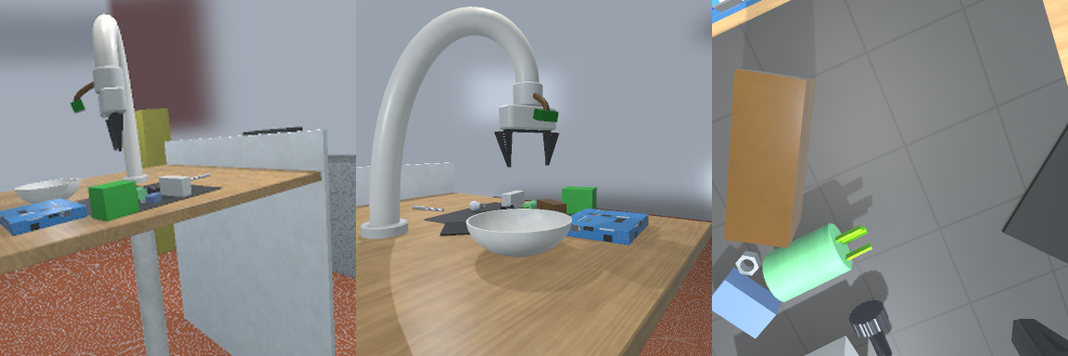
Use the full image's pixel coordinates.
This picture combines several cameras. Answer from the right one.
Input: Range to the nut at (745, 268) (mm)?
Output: Roughly 243mm
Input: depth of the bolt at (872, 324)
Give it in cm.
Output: Roughly 23.6cm
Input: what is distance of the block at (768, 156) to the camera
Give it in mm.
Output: Roughly 189mm
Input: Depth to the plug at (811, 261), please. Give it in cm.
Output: Roughly 21.4cm
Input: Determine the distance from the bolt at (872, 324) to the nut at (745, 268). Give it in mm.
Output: Roughly 87mm
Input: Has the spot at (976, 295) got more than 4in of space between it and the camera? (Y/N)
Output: Y
